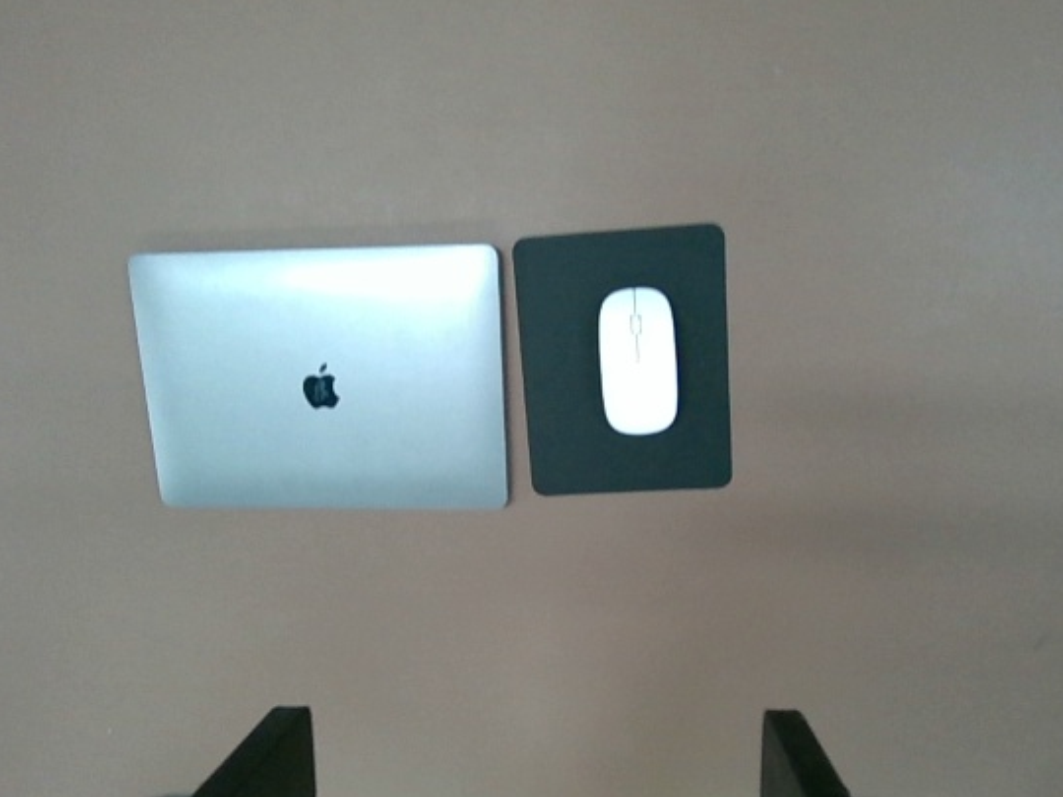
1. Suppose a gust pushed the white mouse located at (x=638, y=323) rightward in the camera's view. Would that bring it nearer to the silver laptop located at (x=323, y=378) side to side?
no
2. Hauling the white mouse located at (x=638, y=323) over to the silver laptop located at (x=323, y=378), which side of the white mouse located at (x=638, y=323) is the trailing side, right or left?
right
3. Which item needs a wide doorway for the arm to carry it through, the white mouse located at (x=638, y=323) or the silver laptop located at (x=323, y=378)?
the silver laptop
